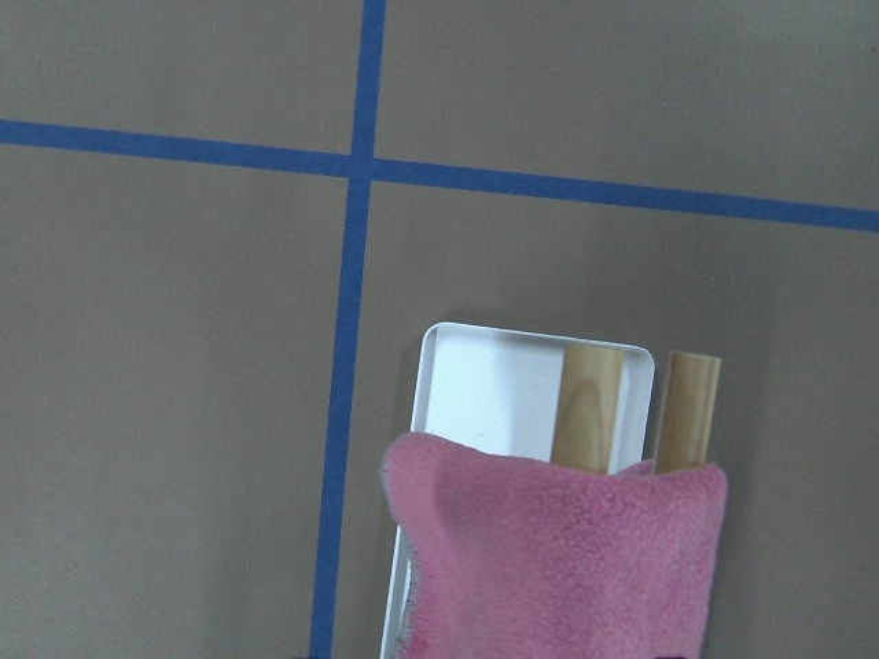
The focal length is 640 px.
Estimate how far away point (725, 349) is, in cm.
30.2
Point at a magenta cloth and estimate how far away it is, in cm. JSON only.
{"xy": [544, 562], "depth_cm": 15.8}
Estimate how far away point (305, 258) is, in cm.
28.5
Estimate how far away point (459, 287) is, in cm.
29.1
